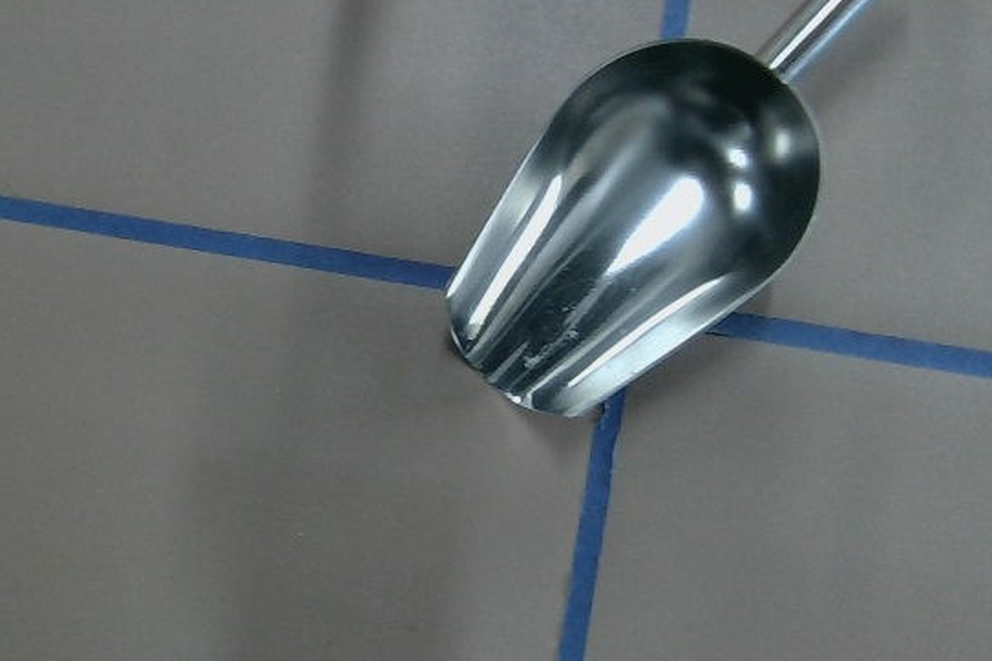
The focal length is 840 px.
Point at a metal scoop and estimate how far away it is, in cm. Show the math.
Pixel: (660, 199)
Endpoints: (623, 54), (818, 184)
Size in pixels = √((818 - 623)² + (184 - 54)²) = 234 px
Physical size ≈ 8.2 cm
Distance = focal length · physical size / size in pixels = 840 · 8.2 / 234 = 29.4 cm
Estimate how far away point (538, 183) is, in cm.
31.6
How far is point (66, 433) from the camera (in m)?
0.353
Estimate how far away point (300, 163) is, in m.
0.355
